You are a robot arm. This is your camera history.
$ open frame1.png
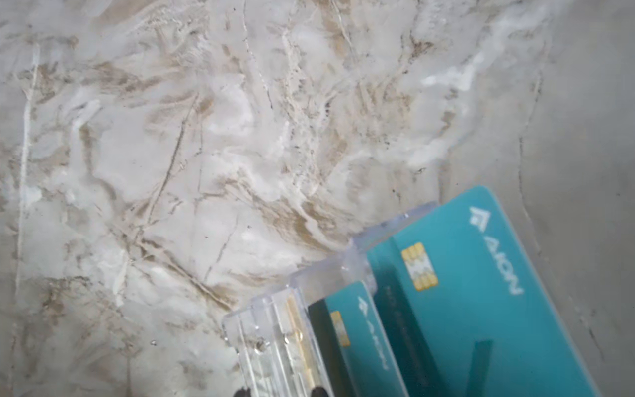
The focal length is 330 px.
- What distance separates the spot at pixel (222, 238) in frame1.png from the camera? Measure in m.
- about 0.200 meters
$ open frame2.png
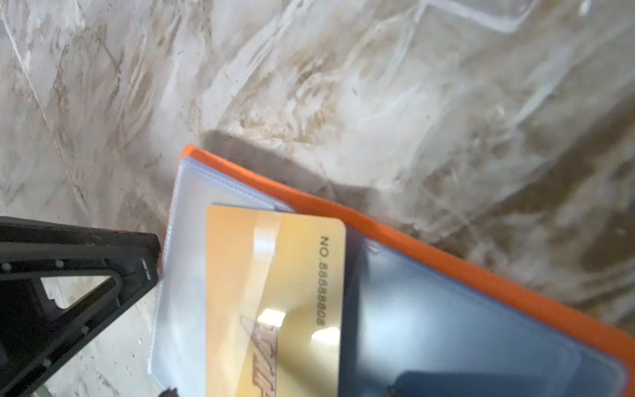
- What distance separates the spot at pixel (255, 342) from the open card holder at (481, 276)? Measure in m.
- about 0.071 meters
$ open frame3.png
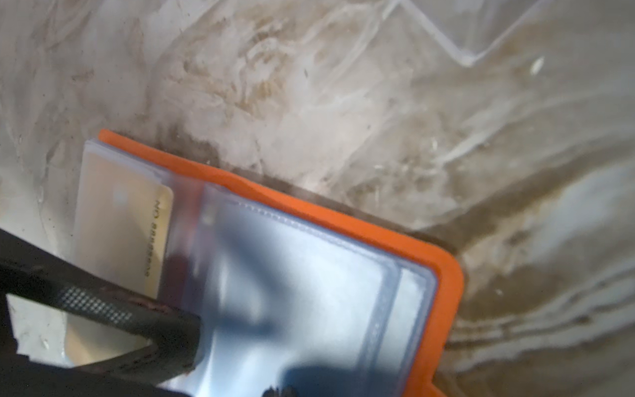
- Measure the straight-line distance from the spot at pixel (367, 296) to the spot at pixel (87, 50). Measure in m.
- about 0.155 meters
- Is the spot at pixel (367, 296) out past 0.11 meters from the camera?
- no
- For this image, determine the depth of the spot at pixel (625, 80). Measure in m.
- about 0.068 meters
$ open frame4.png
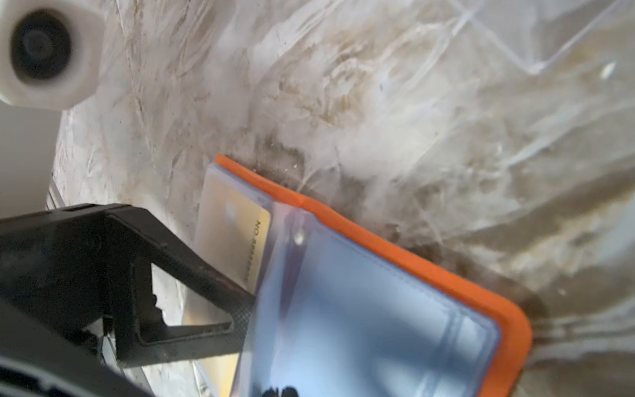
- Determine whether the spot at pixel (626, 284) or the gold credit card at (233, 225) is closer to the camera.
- the spot at pixel (626, 284)
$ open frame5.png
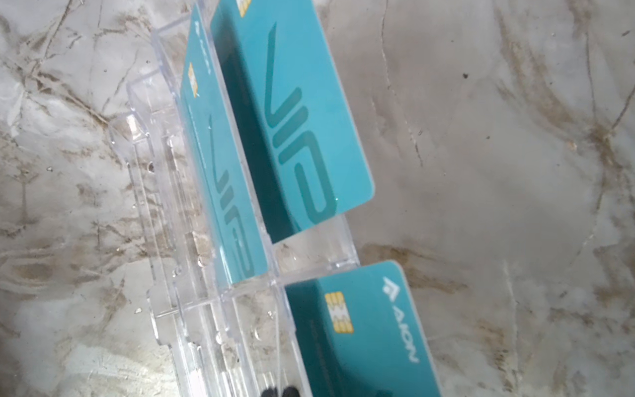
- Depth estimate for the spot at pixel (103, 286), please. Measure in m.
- about 0.185 meters
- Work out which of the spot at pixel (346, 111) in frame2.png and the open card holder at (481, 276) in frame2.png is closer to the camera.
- the open card holder at (481, 276) in frame2.png
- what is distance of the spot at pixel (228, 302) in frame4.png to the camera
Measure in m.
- about 0.121 meters
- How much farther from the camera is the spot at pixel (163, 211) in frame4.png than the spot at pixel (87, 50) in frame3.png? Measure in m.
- 0.076 meters
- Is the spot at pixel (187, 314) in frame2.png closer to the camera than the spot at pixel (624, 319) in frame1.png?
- yes
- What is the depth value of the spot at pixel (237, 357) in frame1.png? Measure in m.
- about 0.181 meters
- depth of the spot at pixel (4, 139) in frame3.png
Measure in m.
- about 0.182 meters
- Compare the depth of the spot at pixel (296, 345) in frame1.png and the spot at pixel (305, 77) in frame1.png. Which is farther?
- the spot at pixel (305, 77) in frame1.png
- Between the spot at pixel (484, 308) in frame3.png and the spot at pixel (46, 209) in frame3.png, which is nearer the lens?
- the spot at pixel (484, 308) in frame3.png
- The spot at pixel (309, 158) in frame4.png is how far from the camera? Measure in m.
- about 0.131 meters
